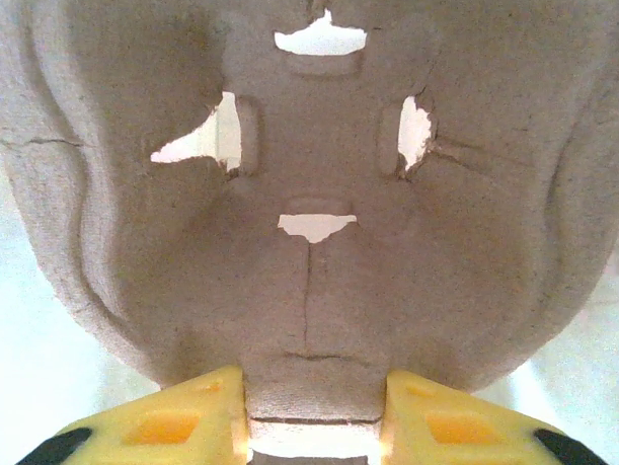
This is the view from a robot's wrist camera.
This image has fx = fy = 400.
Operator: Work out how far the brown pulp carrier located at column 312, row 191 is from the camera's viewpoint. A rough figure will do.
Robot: around 10 cm
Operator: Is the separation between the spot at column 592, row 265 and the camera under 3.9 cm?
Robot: no
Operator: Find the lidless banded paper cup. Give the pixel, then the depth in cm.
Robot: not in this picture
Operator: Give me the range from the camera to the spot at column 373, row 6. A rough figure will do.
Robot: around 8 cm
